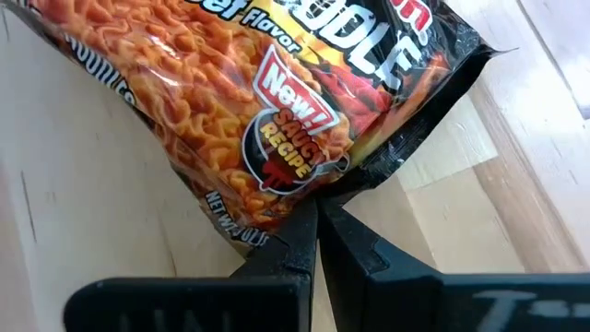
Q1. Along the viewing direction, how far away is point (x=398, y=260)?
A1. Approximately 6.4cm.

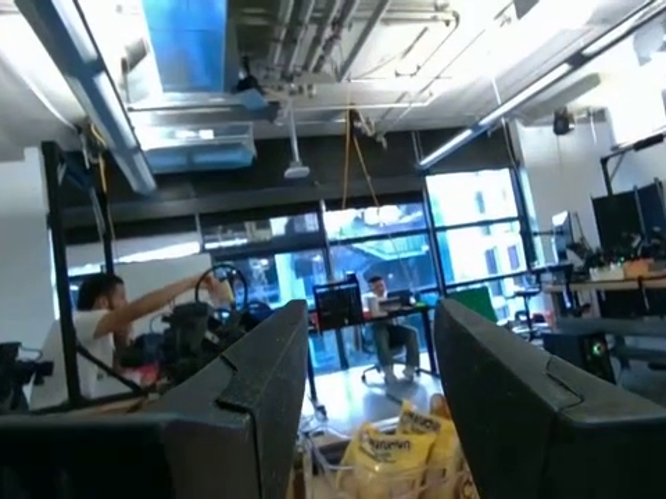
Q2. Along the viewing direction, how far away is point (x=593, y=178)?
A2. Approximately 476.9cm.

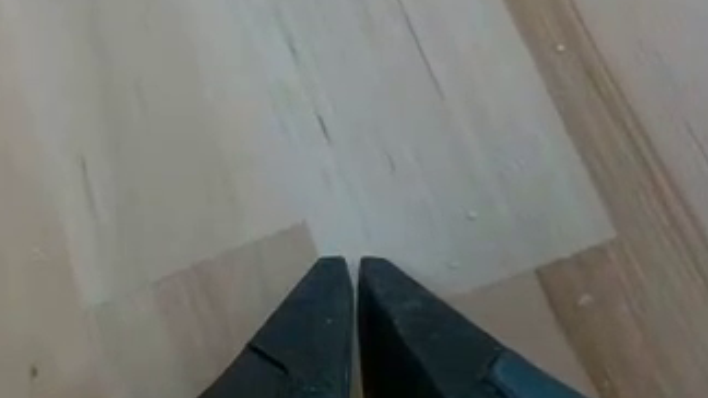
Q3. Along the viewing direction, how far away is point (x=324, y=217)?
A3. Approximately 11.8cm.

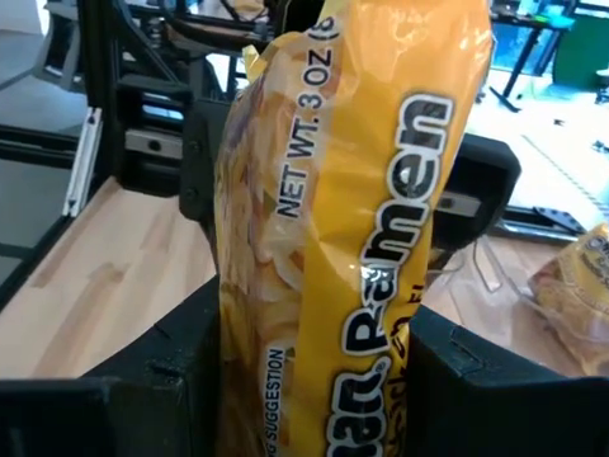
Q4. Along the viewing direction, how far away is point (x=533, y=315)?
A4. Approximately 52.9cm.

